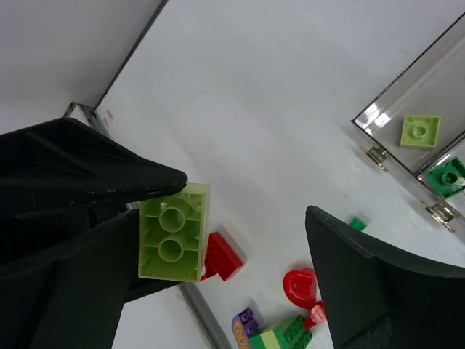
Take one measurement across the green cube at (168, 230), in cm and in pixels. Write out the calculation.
True span ≈ 3.4 cm
Edge pixels: (139, 229), (206, 233)
Span in the image = √((206 − 139)² + (233 − 229)²) = 67 px
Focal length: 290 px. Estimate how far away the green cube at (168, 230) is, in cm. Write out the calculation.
Depth = focal length × true span ÷ span in the image = 290 × 3.4 ÷ 67 = 14.7 cm
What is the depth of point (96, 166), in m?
0.14
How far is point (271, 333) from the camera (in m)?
0.35
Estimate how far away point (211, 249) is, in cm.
41.8
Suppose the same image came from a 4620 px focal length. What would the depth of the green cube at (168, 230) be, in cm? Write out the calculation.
Depth = focal length × true span ÷ span in the image = 4620 × 3.4 ÷ 67 = 234.4 cm
